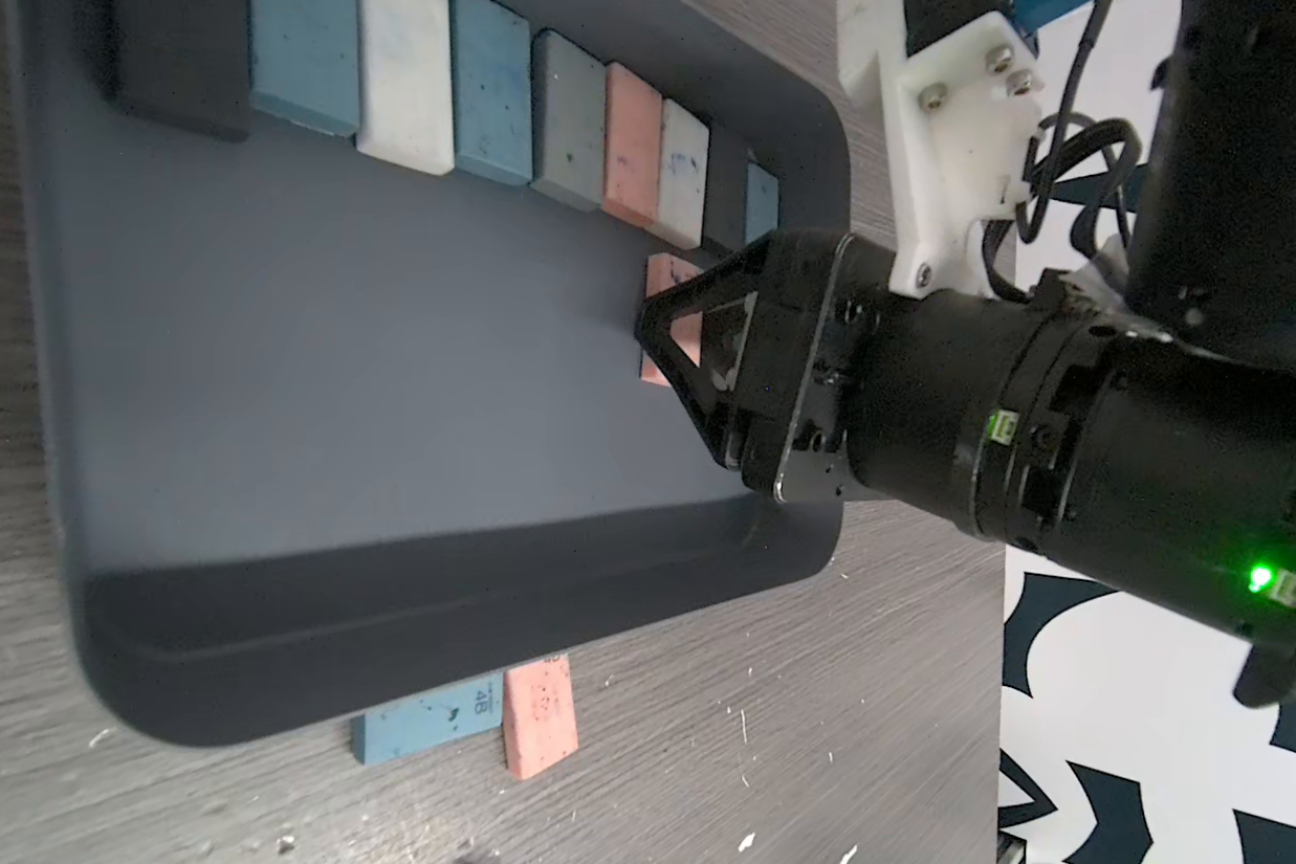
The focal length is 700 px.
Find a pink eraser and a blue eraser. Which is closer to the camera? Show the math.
Pink eraser: at (631, 98), depth ≈ 24.5 cm
Blue eraser: at (330, 72), depth ≈ 17.2 cm
Depths: 17.2 < 24.5
Answer: blue eraser
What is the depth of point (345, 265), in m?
0.188
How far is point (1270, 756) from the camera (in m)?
0.561
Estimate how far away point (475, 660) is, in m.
0.190
